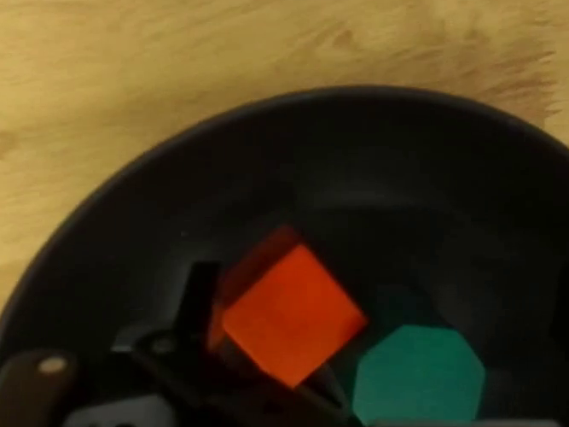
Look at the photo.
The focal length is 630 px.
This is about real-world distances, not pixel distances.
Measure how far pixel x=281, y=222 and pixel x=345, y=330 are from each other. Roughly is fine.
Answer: about 40 millimetres
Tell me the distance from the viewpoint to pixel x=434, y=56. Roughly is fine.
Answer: about 198 millimetres
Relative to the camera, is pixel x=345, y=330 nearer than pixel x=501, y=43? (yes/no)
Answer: yes
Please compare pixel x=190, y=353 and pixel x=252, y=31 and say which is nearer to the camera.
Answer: pixel x=190, y=353
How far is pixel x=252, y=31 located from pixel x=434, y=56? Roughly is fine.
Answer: about 58 millimetres
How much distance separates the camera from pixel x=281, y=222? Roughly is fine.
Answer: about 190 millimetres
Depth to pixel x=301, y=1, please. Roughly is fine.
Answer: about 188 millimetres
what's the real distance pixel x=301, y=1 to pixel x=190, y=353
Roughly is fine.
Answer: about 118 millimetres
